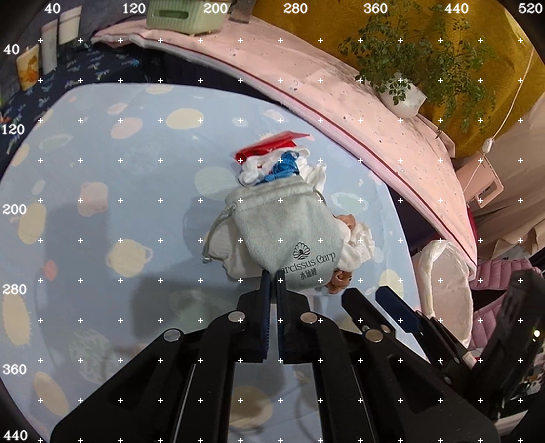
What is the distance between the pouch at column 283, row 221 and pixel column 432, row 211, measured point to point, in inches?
15.0 in
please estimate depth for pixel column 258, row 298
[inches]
3.9 in
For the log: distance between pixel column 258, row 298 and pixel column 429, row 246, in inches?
14.3 in
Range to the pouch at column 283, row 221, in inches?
5.7 in
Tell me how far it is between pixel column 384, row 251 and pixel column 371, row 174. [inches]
6.0 in
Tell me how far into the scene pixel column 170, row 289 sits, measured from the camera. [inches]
5.9 in
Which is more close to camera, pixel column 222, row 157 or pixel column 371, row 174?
Pixel column 222, row 157
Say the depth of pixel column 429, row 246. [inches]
12.1 in
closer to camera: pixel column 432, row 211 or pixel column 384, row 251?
Pixel column 384, row 251
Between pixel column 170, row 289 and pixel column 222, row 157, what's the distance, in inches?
6.2 in
